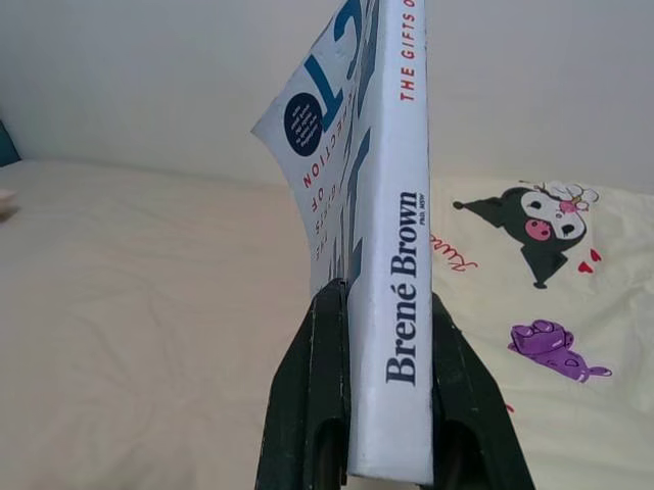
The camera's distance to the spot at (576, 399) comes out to 39.2 cm.
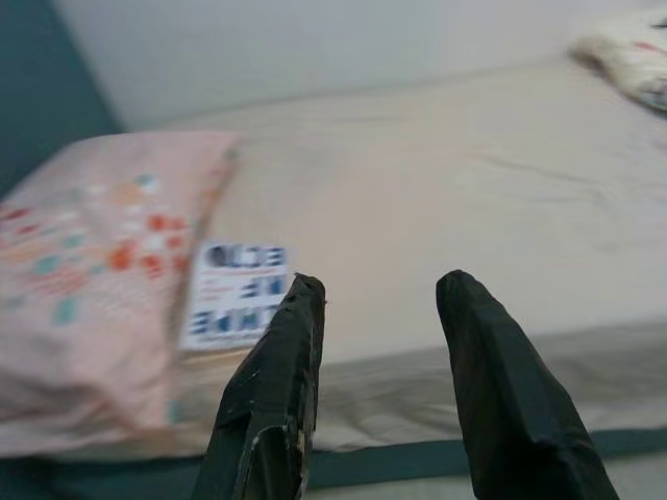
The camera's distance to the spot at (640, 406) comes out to 60.1 cm.
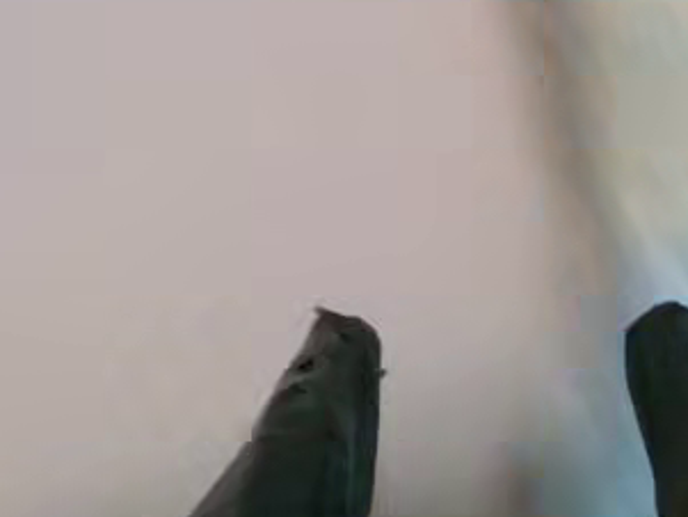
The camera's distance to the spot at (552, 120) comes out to 22.4 cm.
